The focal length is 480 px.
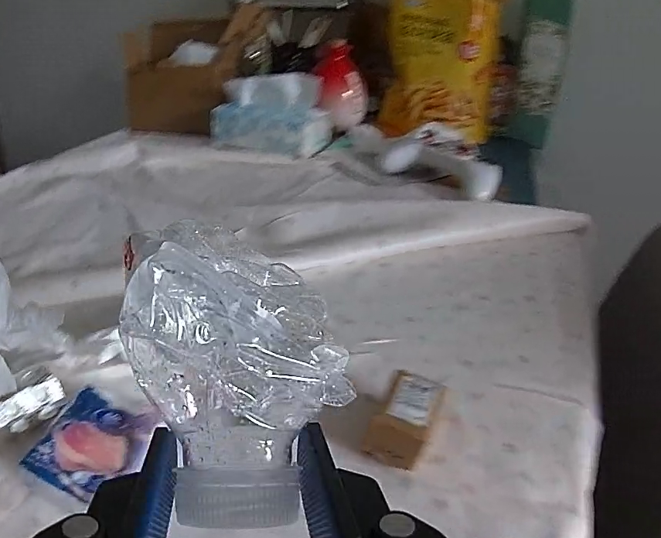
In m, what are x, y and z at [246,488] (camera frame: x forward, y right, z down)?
(0.101, -0.018, 0.051)

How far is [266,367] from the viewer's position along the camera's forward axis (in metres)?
0.11

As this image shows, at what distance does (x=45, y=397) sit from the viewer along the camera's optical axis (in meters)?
0.21

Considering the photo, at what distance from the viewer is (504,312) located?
1.199 feet

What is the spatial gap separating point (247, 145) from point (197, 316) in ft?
1.70

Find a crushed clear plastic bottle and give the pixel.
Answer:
(226, 343)

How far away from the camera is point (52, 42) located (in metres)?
1.23

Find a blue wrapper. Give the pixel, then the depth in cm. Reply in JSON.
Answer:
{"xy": [87, 443], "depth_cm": 19.6}

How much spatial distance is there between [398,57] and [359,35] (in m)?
0.18

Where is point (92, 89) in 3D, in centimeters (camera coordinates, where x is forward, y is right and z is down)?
(126.1, -70.1, -57.5)

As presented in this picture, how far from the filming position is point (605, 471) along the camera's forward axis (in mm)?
529

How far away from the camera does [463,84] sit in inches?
28.62

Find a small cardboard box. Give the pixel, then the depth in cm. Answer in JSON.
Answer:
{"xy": [404, 418], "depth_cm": 22.5}

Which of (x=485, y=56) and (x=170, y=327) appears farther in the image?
(x=485, y=56)

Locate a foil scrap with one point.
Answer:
(25, 401)

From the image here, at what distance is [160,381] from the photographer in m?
0.10

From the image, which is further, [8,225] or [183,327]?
[8,225]

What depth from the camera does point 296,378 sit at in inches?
4.45

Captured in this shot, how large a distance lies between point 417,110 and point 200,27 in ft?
1.22

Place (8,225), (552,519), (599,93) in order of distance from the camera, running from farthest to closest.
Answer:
(599,93) → (8,225) → (552,519)

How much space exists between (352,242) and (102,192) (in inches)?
11.29
